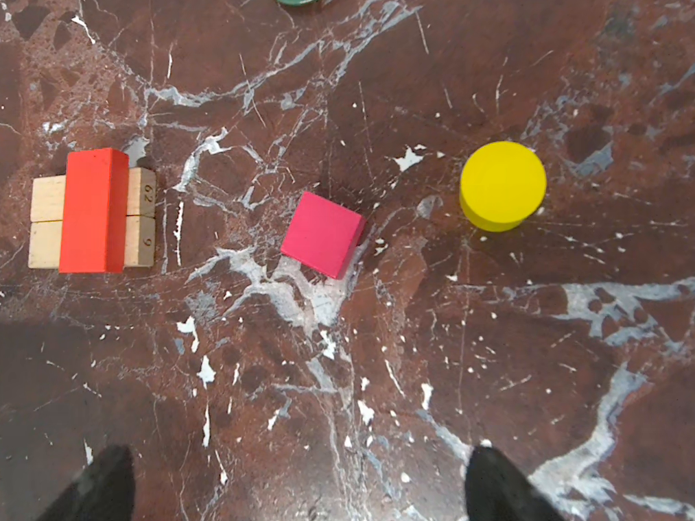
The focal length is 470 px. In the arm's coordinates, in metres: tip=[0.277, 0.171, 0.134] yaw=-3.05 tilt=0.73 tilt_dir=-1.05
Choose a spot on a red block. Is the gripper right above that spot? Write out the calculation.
Red block: pixel (326, 227)
Spot straight below the gripper: (385, 373)
Error right in the image ≈ -0.021 m
Error up in the image ≈ 0.062 m
Image right, in the arm's axes = (cos(yaw), sin(yaw)) = (cos(-3.05), sin(-3.05)) = (-0.996, -0.091)
Image up, in the arm's axes = (-sin(yaw), cos(yaw)) = (0.091, -0.996)
Move = error right * image right + error up * image up = -0.021 * (-0.996, -0.091) + 0.062 * (0.091, -0.996) = (0.027, -0.060) m
Goal = tip + move = (0.277, 0.171) + (0.027, -0.060) = (0.304, 0.111) m
Length of the move = sqrt(0.027^2 + (-0.060)^2) = 0.066 m
Lined up (within 0.02 m)? 0.066 >= 0.02, so no
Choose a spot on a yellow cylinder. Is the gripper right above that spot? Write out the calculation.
Yellow cylinder: pixel (505, 181)
Spot straight below the gripper: (385, 373)
Error right in the image ≈ 0.053 m
Error up in the image ≈ 0.072 m
Image right, in the arm's axes = (cos(yaw), sin(yaw)) = (cos(-3.05), sin(-3.05)) = (-0.996, -0.091)
Image up, in the arm's axes = (-sin(yaw), cos(yaw)) = (0.091, -0.996)
Move = error right * image right + error up * image up = 0.053 * (-0.996, -0.091) + 0.072 * (0.091, -0.996) = (-0.046, -0.077) m
Goal = tip + move = (0.277, 0.171) + (-0.046, -0.077) = (0.231, 0.094) m
Length of the move = sqrt((-0.046)^2 + (-0.077)^2) = 0.090 m
Lined up (within 0.02 m)? 0.090 >= 0.02, so no
